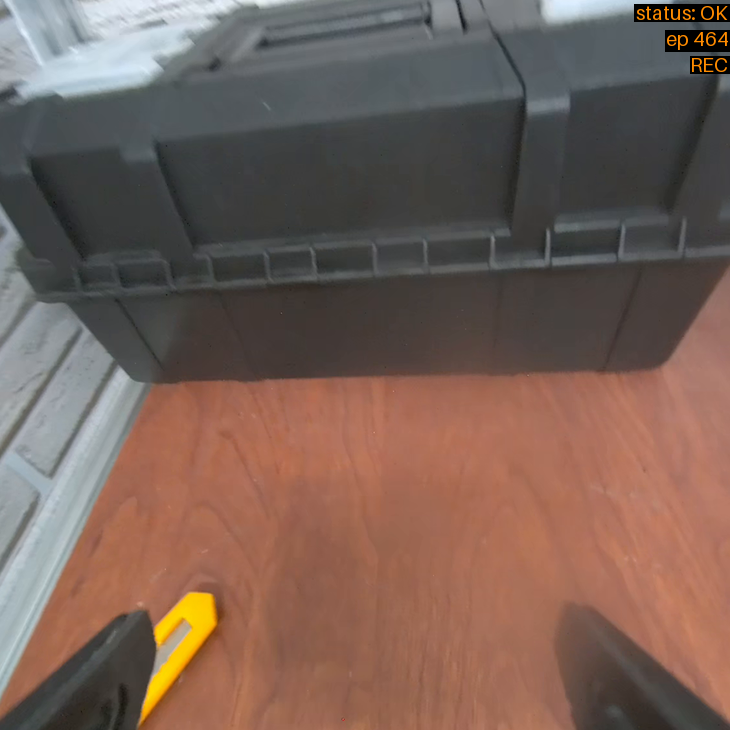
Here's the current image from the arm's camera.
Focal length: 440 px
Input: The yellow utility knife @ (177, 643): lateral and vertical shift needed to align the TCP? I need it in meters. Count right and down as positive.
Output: -0.093, 0.128
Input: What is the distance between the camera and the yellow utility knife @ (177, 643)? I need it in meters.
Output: 0.225
